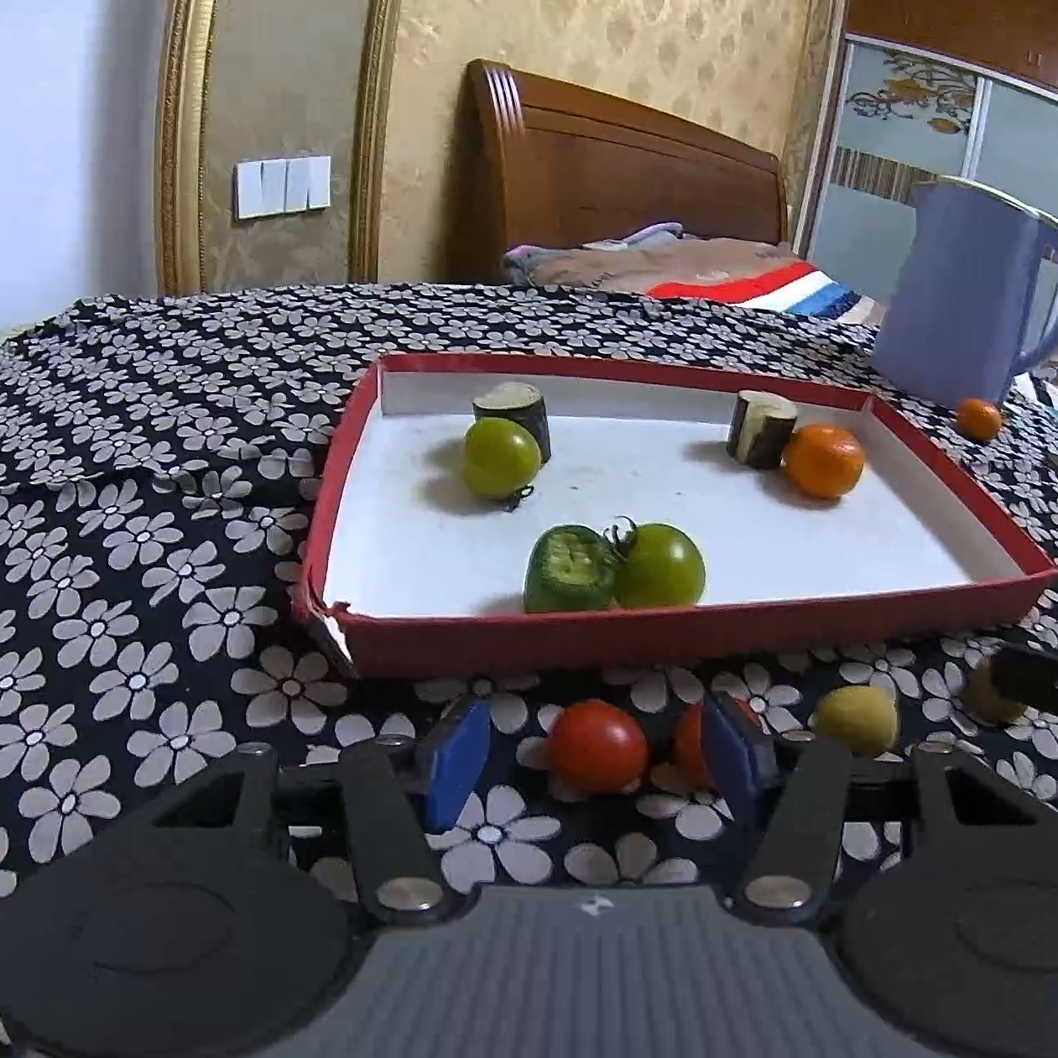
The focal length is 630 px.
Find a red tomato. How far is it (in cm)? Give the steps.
Location: (594, 747)
Edges: (552, 726), (643, 771)
Size in the image = sqrt((643 - 552)^2 + (771 - 726)^2) = 102 px
Physical size: about 2.7 cm
Distance from the camera = focal length * physical size / size in the image = 630 * 2.7 / 102 = 16.7 cm
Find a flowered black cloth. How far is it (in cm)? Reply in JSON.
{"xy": [123, 479], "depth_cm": 24.4}
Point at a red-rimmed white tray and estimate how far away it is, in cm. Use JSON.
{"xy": [413, 570], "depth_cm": 23.0}
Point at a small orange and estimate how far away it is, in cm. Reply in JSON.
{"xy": [822, 460], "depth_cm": 30.6}
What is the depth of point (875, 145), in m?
2.680
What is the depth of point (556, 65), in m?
1.123
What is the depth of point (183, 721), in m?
0.158
